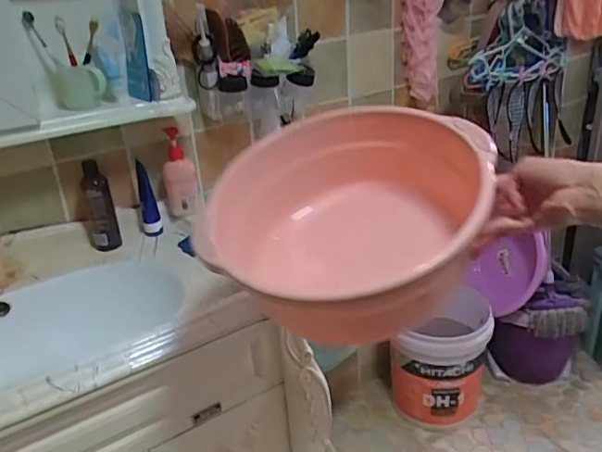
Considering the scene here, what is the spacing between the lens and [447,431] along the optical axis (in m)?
1.678

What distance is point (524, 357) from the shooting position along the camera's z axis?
1841mm

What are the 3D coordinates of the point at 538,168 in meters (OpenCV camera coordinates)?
(0.240, -0.058, 0.551)

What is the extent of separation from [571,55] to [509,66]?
30.4 cm

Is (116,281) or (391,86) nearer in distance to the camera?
(116,281)

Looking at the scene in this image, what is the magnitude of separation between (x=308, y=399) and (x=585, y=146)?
1585 millimetres

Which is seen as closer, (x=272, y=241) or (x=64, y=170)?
(x=272, y=241)

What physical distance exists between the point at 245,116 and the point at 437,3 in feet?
2.351

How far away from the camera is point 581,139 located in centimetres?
201.3

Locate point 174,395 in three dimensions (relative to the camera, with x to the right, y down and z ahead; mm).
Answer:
(-197, 264, 850)

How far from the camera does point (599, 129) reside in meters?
1.954

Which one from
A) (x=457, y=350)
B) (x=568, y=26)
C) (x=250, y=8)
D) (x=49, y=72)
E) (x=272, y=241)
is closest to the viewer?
(x=272, y=241)

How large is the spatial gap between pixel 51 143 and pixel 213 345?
505mm

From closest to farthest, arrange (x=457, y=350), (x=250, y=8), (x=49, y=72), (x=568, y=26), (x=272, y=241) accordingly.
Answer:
(x=272, y=241), (x=49, y=72), (x=250, y=8), (x=457, y=350), (x=568, y=26)

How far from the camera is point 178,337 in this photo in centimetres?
82.5

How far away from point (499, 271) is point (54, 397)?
1331 mm

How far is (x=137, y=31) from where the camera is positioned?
0.986m

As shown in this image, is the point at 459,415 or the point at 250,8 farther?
the point at 459,415

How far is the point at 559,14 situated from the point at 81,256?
168.6 centimetres

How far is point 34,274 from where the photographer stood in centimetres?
110.0

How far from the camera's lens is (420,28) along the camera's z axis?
1436 millimetres

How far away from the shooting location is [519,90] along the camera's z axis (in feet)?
5.703

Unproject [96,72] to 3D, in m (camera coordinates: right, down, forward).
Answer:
(-0.360, -0.270, 0.963)
